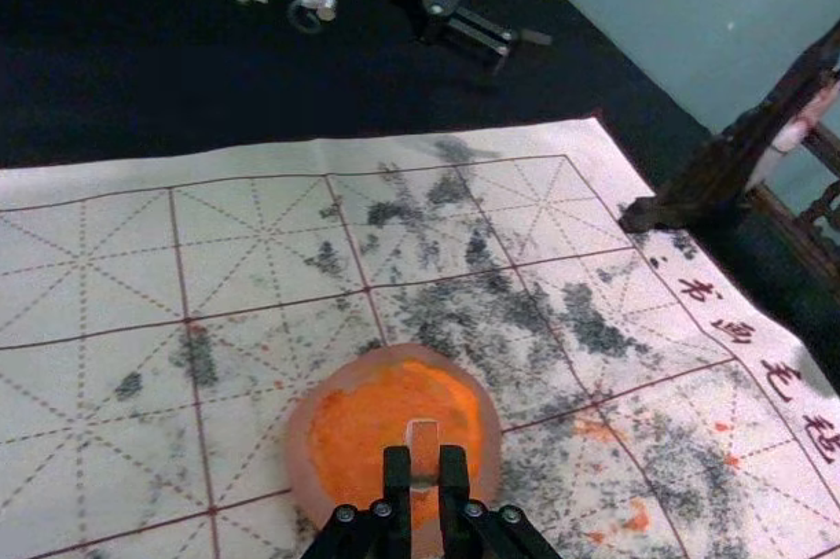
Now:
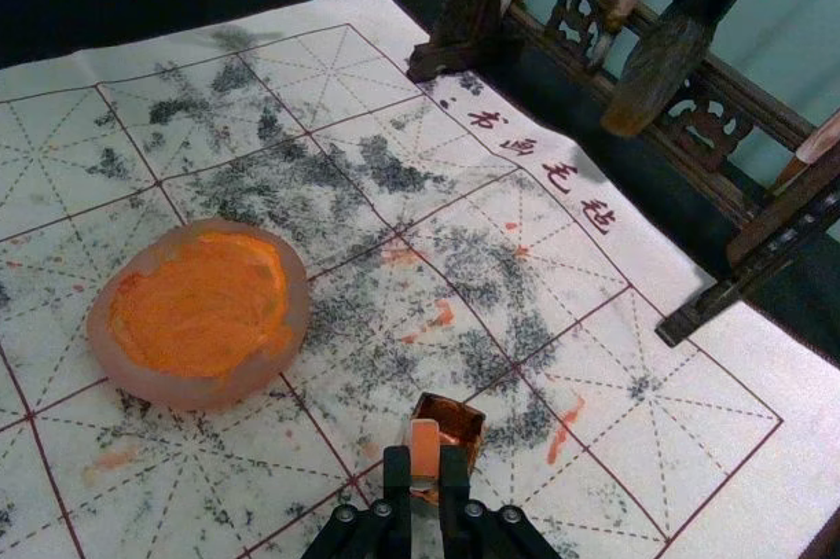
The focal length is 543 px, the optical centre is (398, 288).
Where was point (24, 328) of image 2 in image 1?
[224, 415]
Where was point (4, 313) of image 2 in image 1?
[210, 394]
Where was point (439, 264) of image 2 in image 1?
[637, 453]
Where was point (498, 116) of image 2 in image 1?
[711, 288]
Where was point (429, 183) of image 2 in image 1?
[631, 350]
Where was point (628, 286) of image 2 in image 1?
out of view
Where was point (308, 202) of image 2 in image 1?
[506, 343]
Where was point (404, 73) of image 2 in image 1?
[616, 220]
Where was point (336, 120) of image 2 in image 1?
[543, 257]
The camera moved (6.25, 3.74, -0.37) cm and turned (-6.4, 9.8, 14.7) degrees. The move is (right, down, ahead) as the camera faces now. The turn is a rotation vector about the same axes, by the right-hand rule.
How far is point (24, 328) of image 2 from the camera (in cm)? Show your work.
In image 1: (224, 415)
Lens distortion: small
Corrected for the turn = (224, 415) rotated by (6.4, -9.8, -14.7) degrees = (155, 413)
Parallax in x = 155 - 24 = 131 px
Pixels from centre = 155 - 398 = -243 px
Depth = (focal length * move right - pixels from centre * move ahead) / parallax = (543 * 6.25 - (-243) * (-0.37)) / 131 = (3393.75 - 89.91) / 131 = 3303.84 / 131 = 25.2 cm
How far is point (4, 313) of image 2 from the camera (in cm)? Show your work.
In image 1: (210, 394)
Lens distortion: small
Corrected for the turn = (210, 394) rotated by (6.4, -9.8, -14.7) degrees = (133, 397)
Parallax in x = 133 - 4 = 129 px
Pixels from centre = 133 - 398 = -265 px
Depth = (focal length * move right - pixels from centre * move ahead) / parallax = (543 * 6.25 - (-265) * (-0.37)) / 129 = (3393.75 - 98.05) / 129 = 3295.7 / 129 = 25.5 cm
